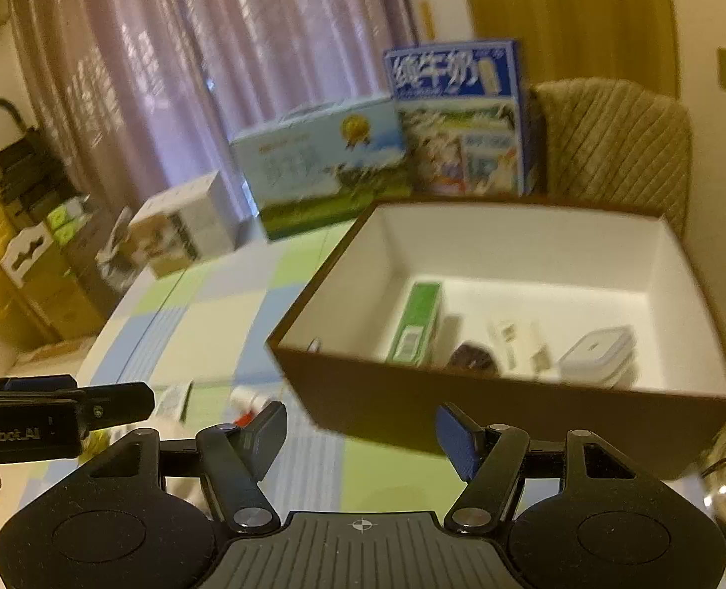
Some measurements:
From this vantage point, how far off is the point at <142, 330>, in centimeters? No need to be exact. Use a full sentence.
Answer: The distance between the lens and the point at <142, 330> is 55 centimetres.
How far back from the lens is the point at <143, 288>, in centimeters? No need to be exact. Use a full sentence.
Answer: The camera is separated from the point at <143, 288> by 67 centimetres.
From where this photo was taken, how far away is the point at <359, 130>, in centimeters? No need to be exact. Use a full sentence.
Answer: From the viewpoint of this photo, the point at <359, 130> is 57 centimetres away.
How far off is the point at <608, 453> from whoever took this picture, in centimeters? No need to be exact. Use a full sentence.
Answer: Along the camera's viewing axis, the point at <608, 453> is 7 centimetres out.
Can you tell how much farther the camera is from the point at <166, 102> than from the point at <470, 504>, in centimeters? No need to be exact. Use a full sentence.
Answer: From the camera, the point at <166, 102> is more distant than the point at <470, 504> by 128 centimetres.
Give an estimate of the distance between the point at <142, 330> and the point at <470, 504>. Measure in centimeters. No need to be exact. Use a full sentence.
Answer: In the real scene, the point at <142, 330> and the point at <470, 504> are separated by 63 centimetres, point to point.
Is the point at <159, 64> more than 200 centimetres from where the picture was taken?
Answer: nope
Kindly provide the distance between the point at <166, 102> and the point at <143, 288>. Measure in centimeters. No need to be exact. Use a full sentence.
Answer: Between the point at <166, 102> and the point at <143, 288>, the distance is 115 centimetres.
